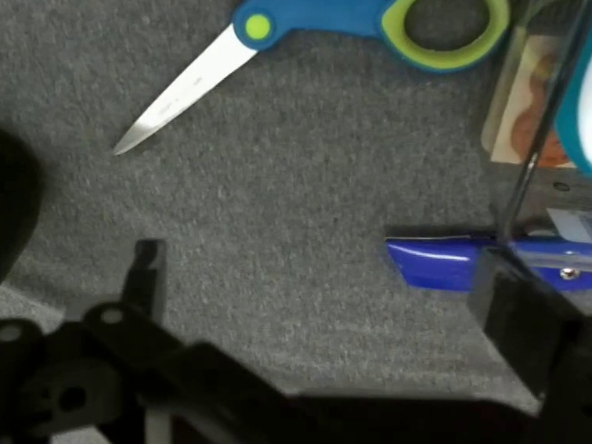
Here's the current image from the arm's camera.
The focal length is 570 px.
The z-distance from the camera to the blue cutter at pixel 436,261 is 11.7 in.
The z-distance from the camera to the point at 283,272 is 12.4 in.
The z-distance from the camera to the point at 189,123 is 10.5 in.
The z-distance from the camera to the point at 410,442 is 3.5 in.
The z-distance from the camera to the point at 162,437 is 3.8 in.
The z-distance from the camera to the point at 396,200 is 11.4 in.
